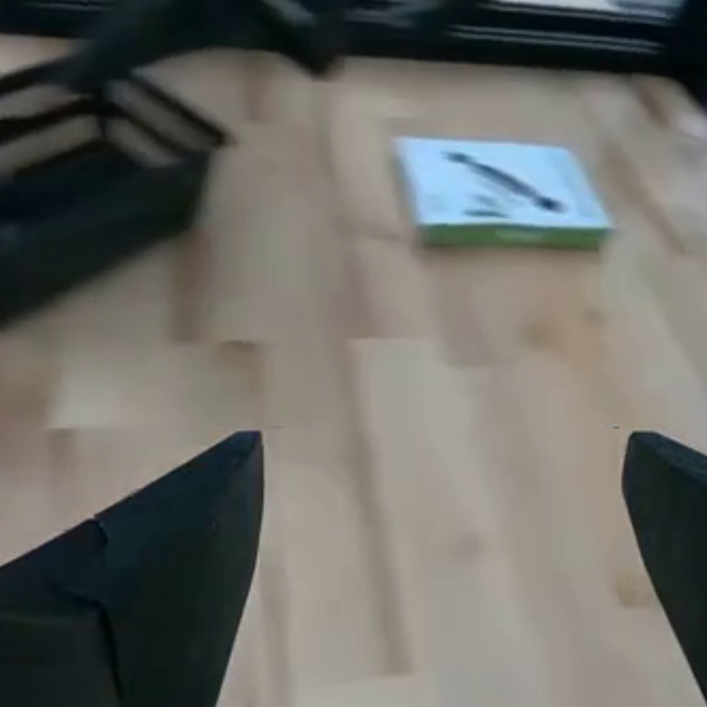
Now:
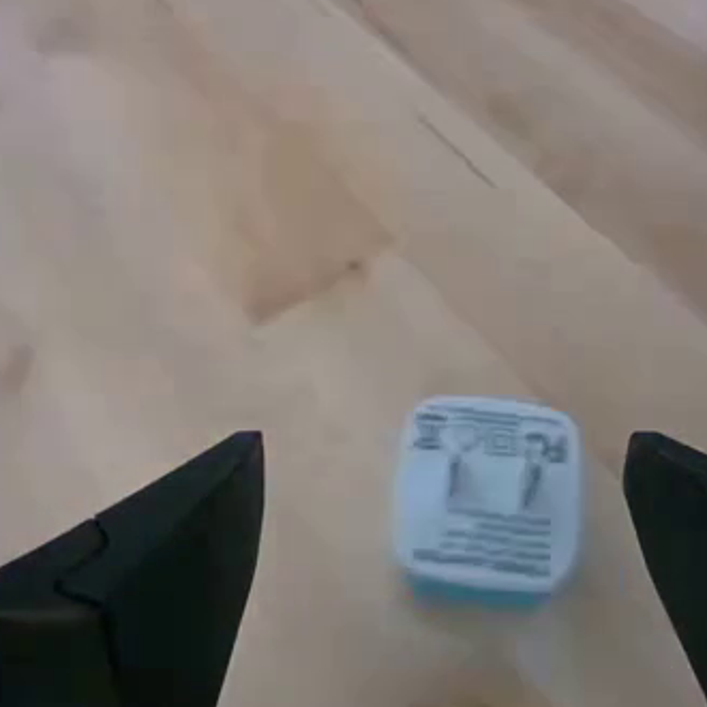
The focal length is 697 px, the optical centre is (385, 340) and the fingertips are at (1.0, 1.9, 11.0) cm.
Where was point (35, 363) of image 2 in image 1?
[484, 552]
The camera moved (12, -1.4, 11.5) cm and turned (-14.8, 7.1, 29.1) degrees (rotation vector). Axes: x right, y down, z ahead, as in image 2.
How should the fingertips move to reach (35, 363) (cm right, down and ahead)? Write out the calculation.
In image 1: (484, 552)
Lens distortion: small
Corrected for the turn = (484, 552) rotated by (14.8, -7.1, -29.1) degrees = (440, 322)
Parallax in x = 440 − 35 = 405 px
Pixels from centre = 440 − 385 = 55 px
Depth = (focal length × move right − pixels from centre × move ahead) / parallax = (697 × 12 − 55 × 11.5) / 405 = (8364 − 632.5) / 405 = 7731.5 / 405 = 19.1 cm
Right of the camera = (x − centre x) × depth / focal length = (35 − 385) × 19.1 / 697 = -9.6 cm
Down from the camera = (y − centre y) × depth / focal length = (363 − 340) × 19.1 / 697 = 0.6 cm
Offset = (right, down, depth) − fingertips = (-9.6, 0.6, 19.1) − (1.0, 1.9, 11.0) = (-10.6, -1.3, 8.1) cm
If I closed now, would that point be between the fingertips? no
